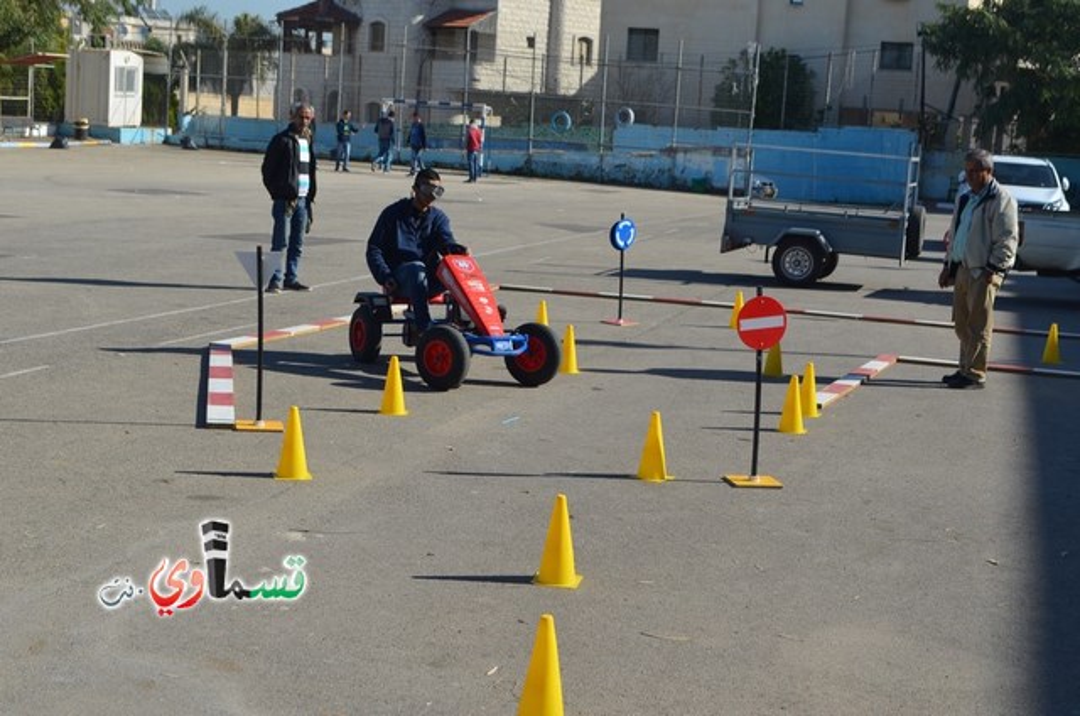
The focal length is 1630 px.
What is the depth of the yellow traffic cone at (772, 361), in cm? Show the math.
Edge pixels: (778, 344), (778, 378)
True size ≈ 29.1 cm
Apparent size = 378 - 344 = 34 px
Depth = focal length · true size / apparent size = 1630 · 29.1 / 34 = 1395.1 cm
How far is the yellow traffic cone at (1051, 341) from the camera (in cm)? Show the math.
Edge pixels: (1052, 323), (1052, 365)
True size ≈ 40.3 cm
Apparent size = 365 - 323 = 42 px
Depth = focal length · true size / apparent size = 1630 · 40.3 / 42 = 1564.0 cm
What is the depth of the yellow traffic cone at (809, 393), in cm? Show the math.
Edge pixels: (807, 363), (813, 417)
True size ≈ 40.1 cm
Apparent size = √((813 - 807)² + (417 - 363)²) = 54 px
Depth = focal length · true size / apparent size = 1630 · 40.1 / 54 = 1210.4 cm
